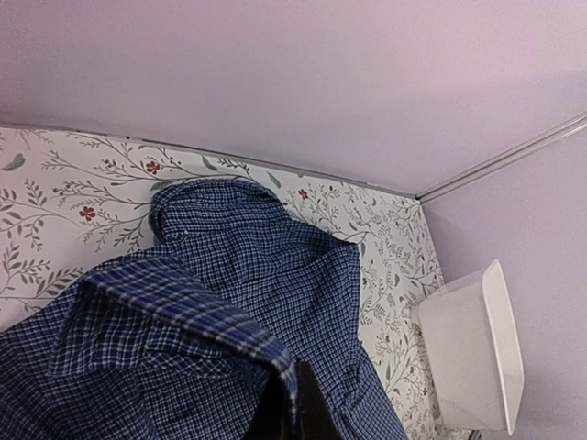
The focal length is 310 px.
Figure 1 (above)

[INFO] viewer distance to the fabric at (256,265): 35.1 centimeters
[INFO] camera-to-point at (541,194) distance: 63.7 centimeters
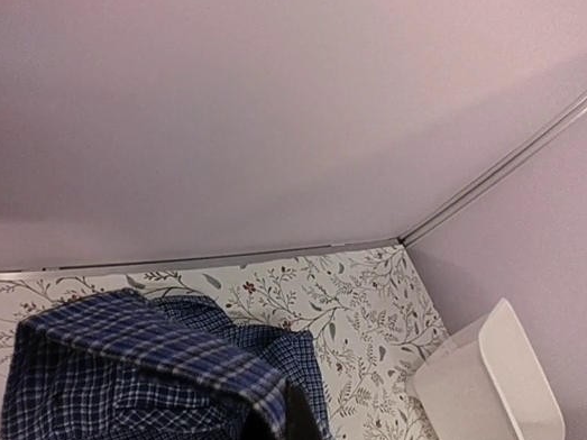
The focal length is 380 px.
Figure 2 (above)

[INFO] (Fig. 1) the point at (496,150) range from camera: 65.2 centimeters
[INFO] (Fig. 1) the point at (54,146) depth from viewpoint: 24.5 centimeters
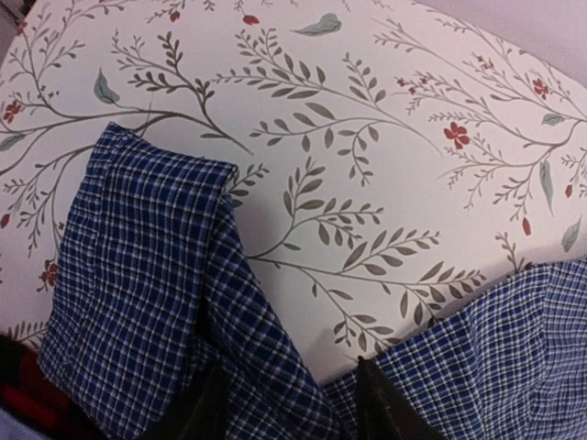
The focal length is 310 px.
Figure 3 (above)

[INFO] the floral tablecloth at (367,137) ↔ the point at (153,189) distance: 9.6 centimeters
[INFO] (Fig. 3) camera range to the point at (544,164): 14.5 centimeters
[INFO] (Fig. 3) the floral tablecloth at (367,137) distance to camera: 14.0 centimeters
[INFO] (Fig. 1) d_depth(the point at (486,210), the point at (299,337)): 40.1 centimeters
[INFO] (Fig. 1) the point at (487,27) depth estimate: 25.8 centimeters
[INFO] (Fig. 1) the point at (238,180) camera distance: 37.0 centimeters
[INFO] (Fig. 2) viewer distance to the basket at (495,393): 47.6 centimeters
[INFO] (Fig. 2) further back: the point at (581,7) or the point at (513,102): the point at (513,102)
